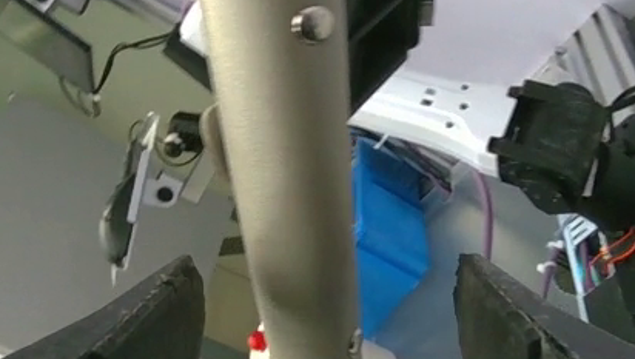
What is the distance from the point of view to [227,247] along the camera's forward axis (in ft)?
9.722

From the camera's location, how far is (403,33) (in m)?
0.243

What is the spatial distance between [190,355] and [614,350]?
3.01 inches

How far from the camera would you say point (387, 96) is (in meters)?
0.545

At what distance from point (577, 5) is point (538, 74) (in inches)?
3.74

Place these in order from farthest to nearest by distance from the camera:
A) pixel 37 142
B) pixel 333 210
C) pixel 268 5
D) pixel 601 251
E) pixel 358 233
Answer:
pixel 37 142, pixel 358 233, pixel 601 251, pixel 333 210, pixel 268 5

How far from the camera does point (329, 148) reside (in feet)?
0.425

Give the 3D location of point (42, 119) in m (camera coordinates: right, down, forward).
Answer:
(-1.093, -0.240, 2.670)

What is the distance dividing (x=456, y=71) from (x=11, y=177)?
205.9 centimetres

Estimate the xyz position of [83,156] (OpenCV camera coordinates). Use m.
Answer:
(-0.914, -0.091, 2.632)

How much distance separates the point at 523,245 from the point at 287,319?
0.584 m

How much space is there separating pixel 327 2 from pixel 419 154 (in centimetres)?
79.8

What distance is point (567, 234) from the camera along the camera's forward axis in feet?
2.063

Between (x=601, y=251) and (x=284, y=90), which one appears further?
(x=601, y=251)

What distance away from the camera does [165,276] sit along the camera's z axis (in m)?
0.122

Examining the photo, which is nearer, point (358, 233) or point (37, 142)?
point (358, 233)

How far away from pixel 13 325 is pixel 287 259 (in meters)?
2.260

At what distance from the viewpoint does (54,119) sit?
8.828 ft

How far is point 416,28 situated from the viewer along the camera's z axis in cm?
24.6

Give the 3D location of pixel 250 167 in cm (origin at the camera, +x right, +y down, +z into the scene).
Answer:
(-1.3, -0.2, 13.2)

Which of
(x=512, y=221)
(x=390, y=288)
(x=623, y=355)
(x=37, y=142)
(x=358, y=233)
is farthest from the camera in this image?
(x=37, y=142)

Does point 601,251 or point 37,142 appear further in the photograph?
point 37,142

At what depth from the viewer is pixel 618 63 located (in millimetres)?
686
